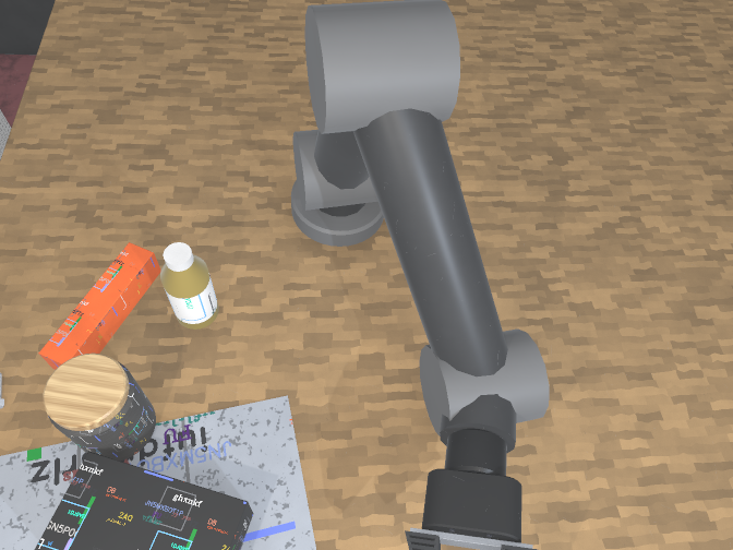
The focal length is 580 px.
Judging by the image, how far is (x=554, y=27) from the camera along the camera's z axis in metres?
1.137

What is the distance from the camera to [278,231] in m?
0.822

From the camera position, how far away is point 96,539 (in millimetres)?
537

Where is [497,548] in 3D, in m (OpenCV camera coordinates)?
(0.122, 0.253, 0.533)

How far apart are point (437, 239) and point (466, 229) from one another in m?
0.033

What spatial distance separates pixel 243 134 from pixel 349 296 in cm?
33.4

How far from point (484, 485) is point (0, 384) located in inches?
21.68

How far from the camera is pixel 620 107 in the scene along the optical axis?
3.364 feet

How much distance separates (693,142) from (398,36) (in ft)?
2.500

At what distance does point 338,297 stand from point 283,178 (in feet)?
0.727

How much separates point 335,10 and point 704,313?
66.3 centimetres

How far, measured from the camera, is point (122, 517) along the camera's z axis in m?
0.548

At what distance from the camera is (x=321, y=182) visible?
724mm

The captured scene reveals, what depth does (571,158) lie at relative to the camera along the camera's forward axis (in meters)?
0.947

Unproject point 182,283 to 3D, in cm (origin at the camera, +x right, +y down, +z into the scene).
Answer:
(-20.5, 0.9, 64.9)

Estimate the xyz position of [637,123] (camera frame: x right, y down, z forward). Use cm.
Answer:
(47.6, -26.5, 100.6)

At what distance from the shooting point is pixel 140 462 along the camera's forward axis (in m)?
0.640

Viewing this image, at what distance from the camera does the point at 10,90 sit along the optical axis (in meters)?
1.940
